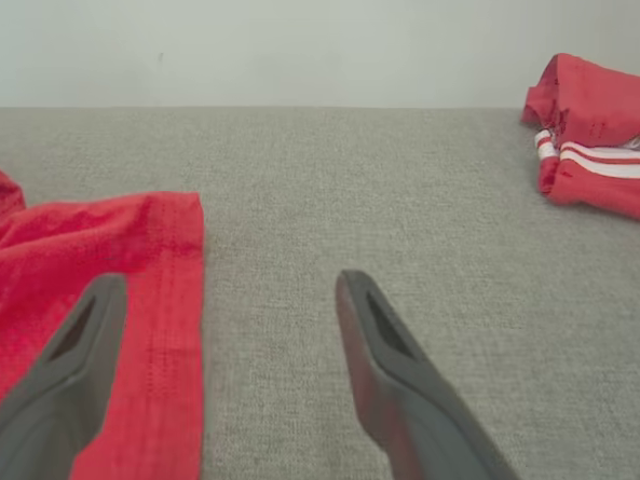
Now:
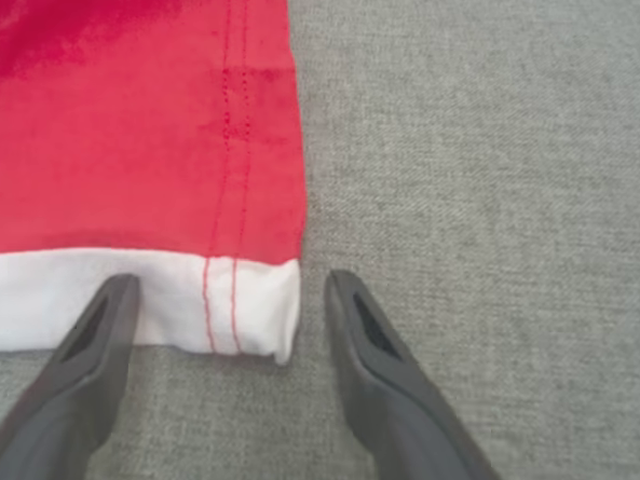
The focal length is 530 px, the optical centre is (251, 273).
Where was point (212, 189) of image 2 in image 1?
[132, 453]
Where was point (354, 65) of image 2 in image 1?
[248, 334]
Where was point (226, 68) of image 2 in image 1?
[151, 346]
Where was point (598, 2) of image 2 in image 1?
[431, 273]
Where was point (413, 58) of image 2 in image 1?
[291, 328]
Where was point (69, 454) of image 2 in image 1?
on the gripper
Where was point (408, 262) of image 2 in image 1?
out of view
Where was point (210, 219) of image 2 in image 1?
out of view
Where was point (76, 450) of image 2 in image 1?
on the gripper
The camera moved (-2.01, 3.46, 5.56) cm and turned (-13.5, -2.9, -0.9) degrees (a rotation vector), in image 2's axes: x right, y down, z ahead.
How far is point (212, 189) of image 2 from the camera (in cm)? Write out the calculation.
In image 1: (132, 453)
Lens distortion: small
With the camera's turn undone = (132, 453) rotated by (13.5, 2.9, 0.9) degrees = (163, 319)
Parallax in y = 319 − 189 = 130 px
Pixels from centre = 319 − 273 = 46 px
Depth = (focal length × move down − pixels from centre × move ahead) ÷ parallax = (530 × 3.46 − 46 × 5.56) ÷ 130 = (1833.8 − 255.76) ÷ 130 = 1578.04 ÷ 130 = 12.1 cm
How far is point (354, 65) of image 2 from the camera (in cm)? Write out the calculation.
In image 1: (248, 334)
Lens distortion: small
With the camera's turn undone = (248, 334) rotated by (13.5, 2.9, 0.9) degrees = (275, 209)
Parallax in y = 209 − 65 = 144 px
Pixels from centre = 209 − 273 = -64 px
Depth = (focal length × move down − pixels from centre × move ahead) ÷ parallax = (530 × 3.46 − (-64) × 5.56) ÷ 144 = (1833.8 − (-355.84)) ÷ 144 = 2189.64 ÷ 144 = 15.2 cm
